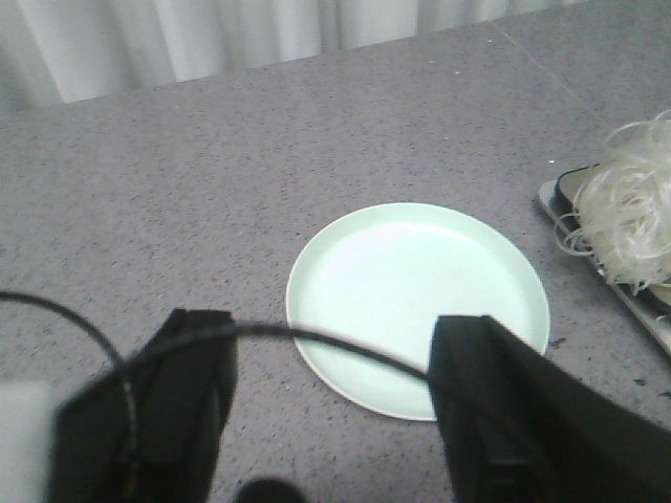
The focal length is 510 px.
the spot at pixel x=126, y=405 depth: 7.6 cm
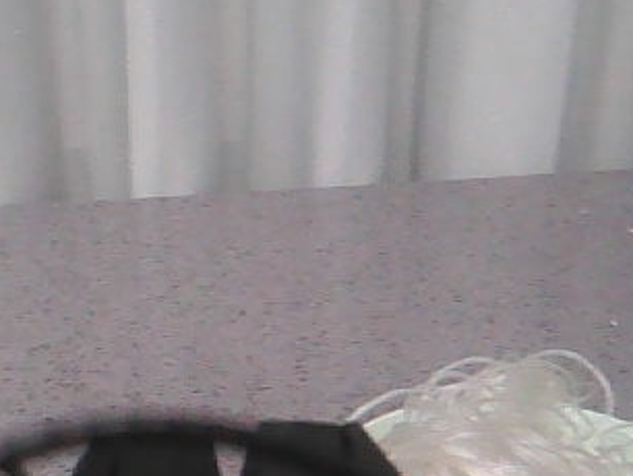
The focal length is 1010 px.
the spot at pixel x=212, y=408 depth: 47.4 cm
